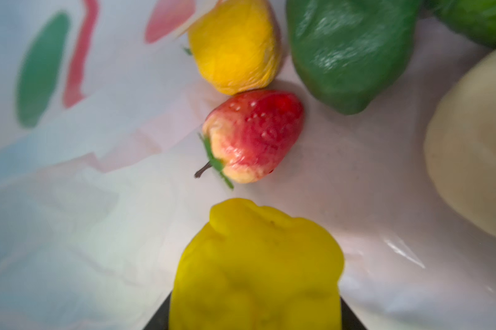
deeper of the yellow-red fruit located at (234, 42) and the light green fruit located at (491, 3):
The yellow-red fruit.
farther one between the red strawberry located at (253, 136) and the cream-white fruit located at (488, 142):
The red strawberry.
the yellow-red fruit located at (234, 42) width across:
5.5 cm.
closer to camera (the yellow fruit located at (256, 273) vs the dark green fruit located at (349, 39)):
The yellow fruit.
